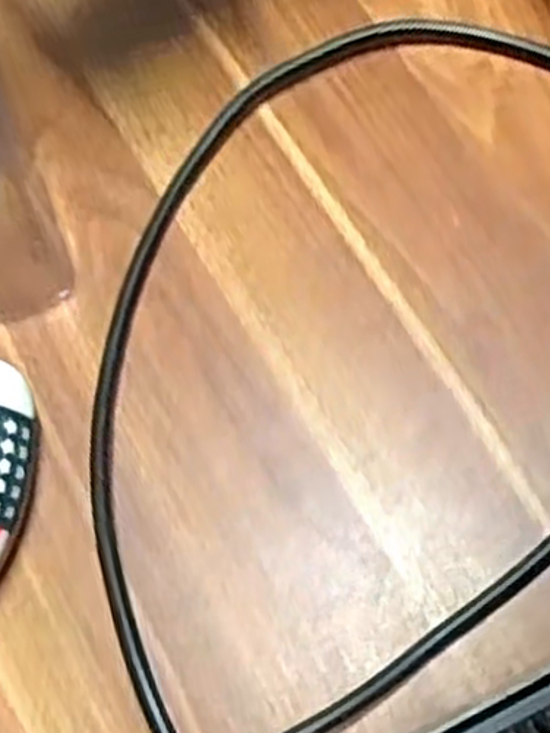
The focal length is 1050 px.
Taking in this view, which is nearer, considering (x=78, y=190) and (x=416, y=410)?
(x=416, y=410)

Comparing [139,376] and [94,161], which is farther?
[94,161]

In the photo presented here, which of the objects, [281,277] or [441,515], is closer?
[441,515]

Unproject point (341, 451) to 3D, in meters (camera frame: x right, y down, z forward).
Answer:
(0.021, 0.027, 0.332)

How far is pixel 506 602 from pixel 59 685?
5.34 inches

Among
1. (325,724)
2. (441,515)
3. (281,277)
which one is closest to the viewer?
(325,724)

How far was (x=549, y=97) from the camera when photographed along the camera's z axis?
38.5 centimetres

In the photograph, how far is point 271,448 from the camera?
0.336 meters

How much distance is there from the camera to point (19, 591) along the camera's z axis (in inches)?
12.56

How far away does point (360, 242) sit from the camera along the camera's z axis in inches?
14.37

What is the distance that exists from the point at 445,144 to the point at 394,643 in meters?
0.179

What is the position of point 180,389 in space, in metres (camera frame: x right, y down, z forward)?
(-0.030, 0.008, 0.347)

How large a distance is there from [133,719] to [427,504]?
110 millimetres

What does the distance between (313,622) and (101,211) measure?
0.161 m

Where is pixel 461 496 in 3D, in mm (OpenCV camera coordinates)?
(58, 41, 323)

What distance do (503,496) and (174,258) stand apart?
13.8 cm

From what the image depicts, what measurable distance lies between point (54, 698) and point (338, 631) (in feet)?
0.282

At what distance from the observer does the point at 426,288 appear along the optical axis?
1.167ft

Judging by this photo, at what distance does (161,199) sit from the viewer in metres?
0.374

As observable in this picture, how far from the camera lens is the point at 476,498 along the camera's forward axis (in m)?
0.323

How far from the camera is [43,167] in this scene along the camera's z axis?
0.382 m

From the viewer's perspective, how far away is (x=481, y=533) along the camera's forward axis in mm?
317

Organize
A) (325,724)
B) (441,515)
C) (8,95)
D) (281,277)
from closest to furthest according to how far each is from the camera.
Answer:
(325,724) → (441,515) → (281,277) → (8,95)
